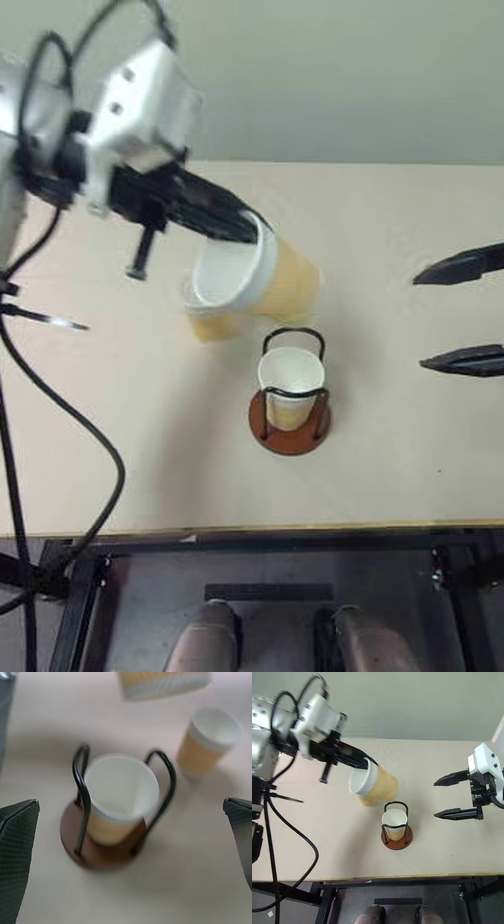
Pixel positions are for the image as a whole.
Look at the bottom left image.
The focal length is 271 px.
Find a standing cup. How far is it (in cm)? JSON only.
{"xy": [207, 744], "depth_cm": 34.6}
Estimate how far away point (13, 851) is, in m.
0.077
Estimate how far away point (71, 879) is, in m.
0.287
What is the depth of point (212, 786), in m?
0.399
